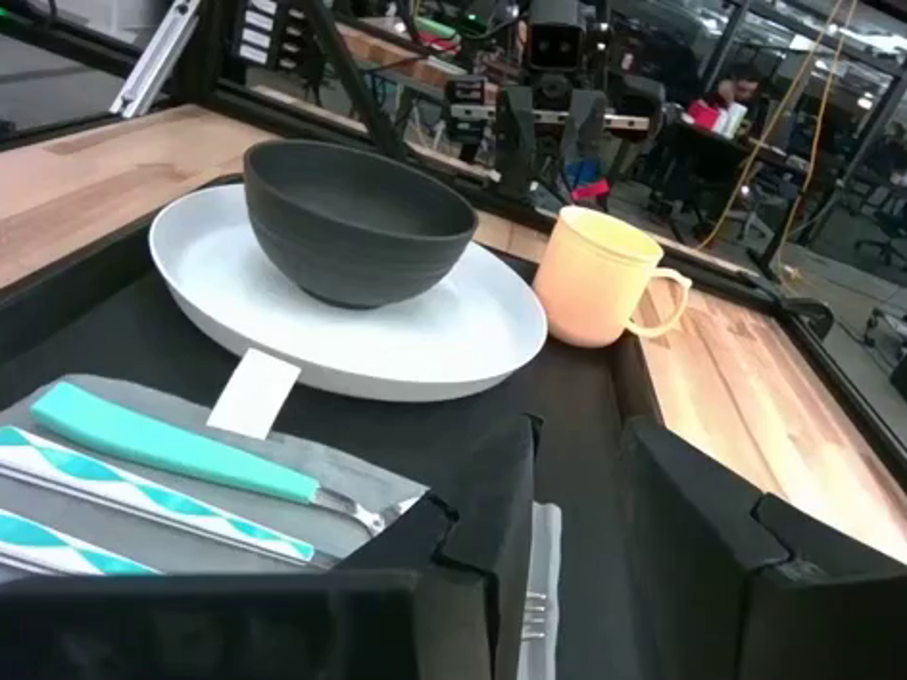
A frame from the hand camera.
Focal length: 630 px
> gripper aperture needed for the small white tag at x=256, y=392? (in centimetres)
2.6 centimetres
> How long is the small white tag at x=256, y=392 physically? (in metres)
0.039 metres
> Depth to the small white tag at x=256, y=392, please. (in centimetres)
28.7 centimetres
